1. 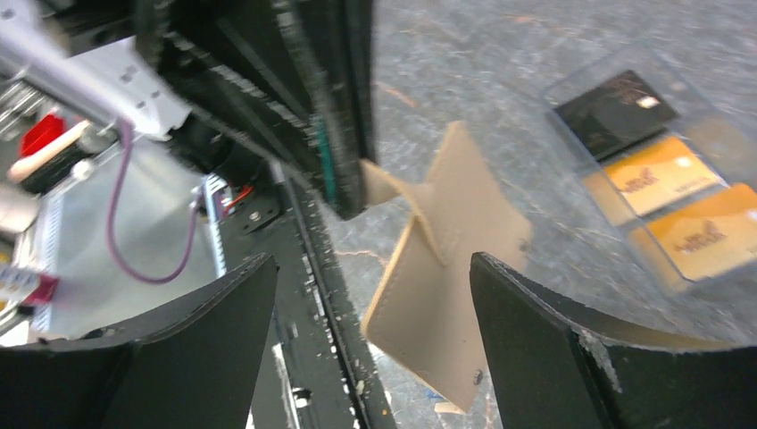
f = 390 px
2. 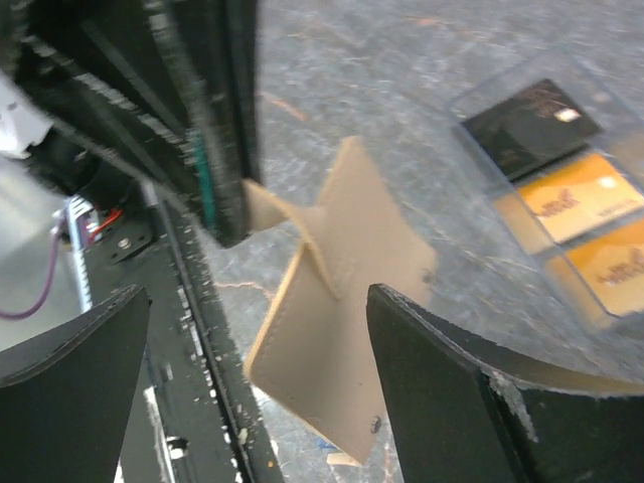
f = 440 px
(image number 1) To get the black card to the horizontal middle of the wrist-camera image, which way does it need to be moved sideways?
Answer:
Left.
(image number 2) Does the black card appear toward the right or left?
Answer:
Right.
